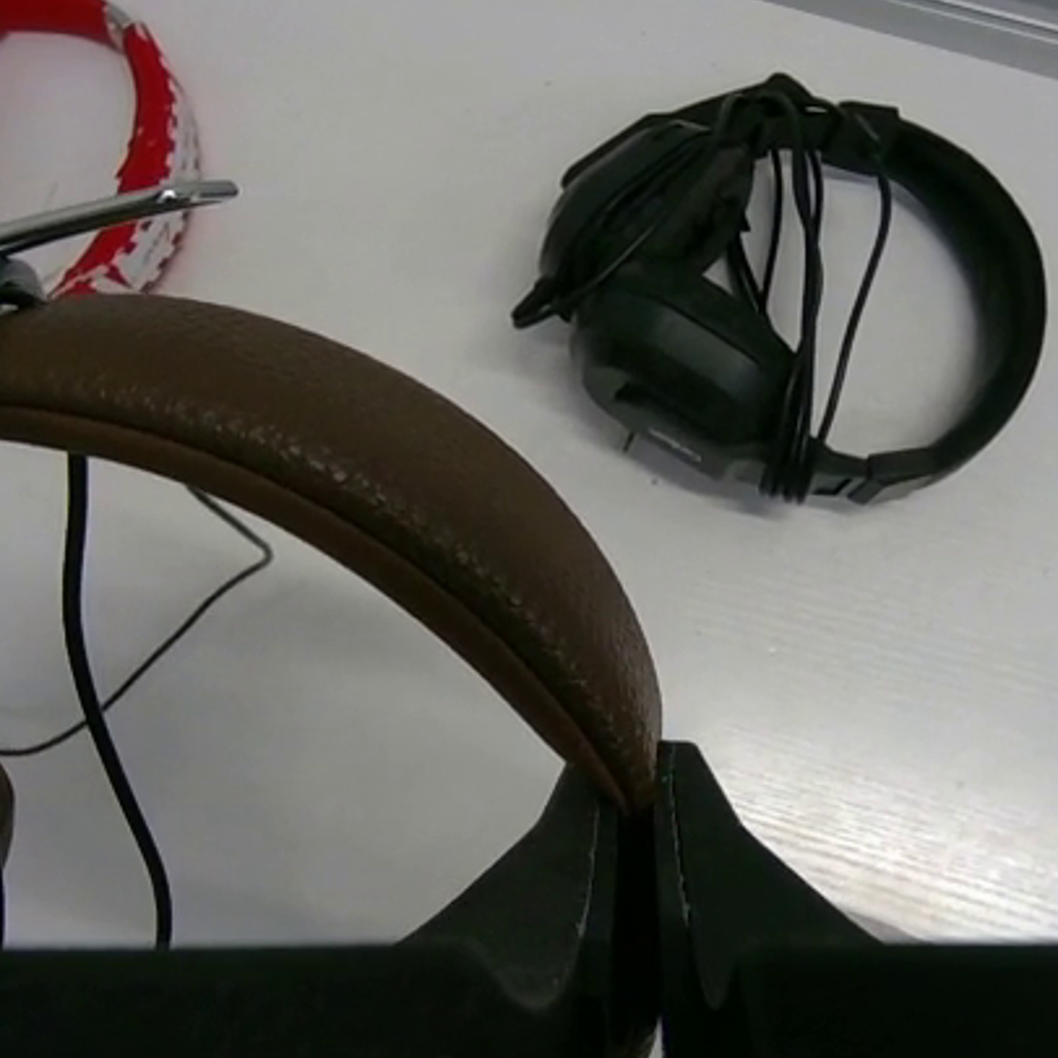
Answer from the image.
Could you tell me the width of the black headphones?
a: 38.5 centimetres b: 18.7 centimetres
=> b
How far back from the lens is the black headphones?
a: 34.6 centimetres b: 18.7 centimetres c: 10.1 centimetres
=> a
